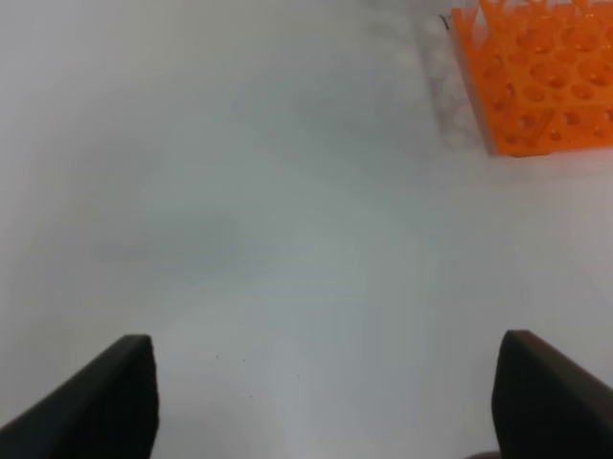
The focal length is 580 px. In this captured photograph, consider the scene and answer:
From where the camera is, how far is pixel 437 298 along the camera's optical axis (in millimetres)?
392

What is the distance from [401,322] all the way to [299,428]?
95mm

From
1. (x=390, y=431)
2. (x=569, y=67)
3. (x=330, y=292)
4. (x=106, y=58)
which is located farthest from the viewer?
(x=106, y=58)

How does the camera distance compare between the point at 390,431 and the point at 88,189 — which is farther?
the point at 88,189

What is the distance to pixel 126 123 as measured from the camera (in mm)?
469

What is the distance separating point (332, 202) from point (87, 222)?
177 mm

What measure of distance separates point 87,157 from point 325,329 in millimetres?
228

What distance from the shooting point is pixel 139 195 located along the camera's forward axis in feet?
1.419

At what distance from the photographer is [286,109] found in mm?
480

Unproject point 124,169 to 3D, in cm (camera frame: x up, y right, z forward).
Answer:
(4.3, -13.8, 44.5)

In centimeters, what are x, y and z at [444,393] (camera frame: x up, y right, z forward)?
(-10.2, 8.5, 35.8)

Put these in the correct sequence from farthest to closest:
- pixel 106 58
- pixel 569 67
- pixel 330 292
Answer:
pixel 106 58 → pixel 569 67 → pixel 330 292

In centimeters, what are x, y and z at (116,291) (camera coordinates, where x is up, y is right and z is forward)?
(-4.3, -12.6, 39.1)

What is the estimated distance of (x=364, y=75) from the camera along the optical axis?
1.647ft

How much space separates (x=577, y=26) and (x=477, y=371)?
0.294 metres

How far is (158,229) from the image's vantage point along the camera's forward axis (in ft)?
1.367

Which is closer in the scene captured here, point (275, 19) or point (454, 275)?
point (454, 275)

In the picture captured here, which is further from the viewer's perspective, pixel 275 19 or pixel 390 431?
pixel 275 19

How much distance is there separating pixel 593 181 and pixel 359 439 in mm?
265

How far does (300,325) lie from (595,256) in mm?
212

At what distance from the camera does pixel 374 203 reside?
43.2cm

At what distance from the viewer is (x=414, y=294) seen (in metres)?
0.393

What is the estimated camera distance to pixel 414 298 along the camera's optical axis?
39.1 cm
